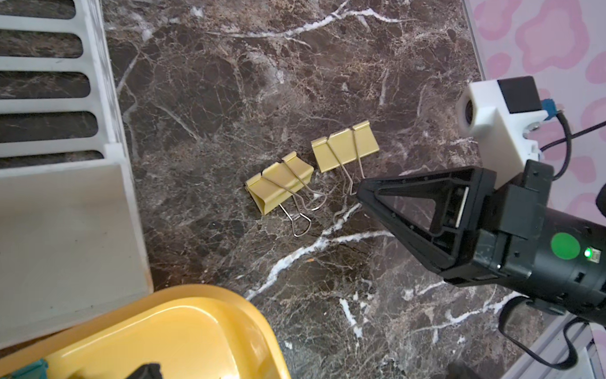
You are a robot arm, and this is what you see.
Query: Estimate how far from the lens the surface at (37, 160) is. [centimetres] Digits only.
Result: 17.8
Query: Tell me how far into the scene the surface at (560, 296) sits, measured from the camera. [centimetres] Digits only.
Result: 16.9
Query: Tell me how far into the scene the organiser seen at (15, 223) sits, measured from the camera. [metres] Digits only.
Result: 0.167
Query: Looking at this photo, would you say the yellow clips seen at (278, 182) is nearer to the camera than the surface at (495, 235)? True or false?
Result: false
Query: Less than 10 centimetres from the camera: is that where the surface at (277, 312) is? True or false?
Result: false
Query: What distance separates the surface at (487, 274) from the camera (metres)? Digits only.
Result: 0.175
